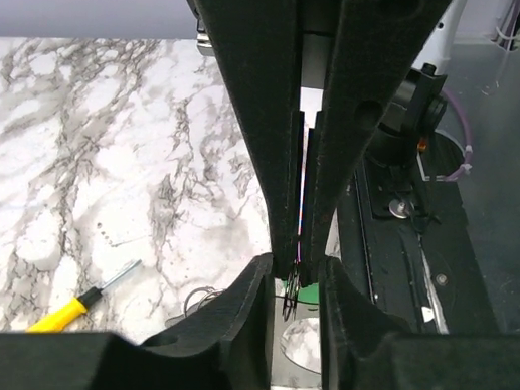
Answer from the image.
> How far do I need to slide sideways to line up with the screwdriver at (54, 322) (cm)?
23.9 centimetres left.
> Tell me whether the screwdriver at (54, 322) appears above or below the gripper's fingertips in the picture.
Below.
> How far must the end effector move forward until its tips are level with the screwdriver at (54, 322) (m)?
0.079 metres.
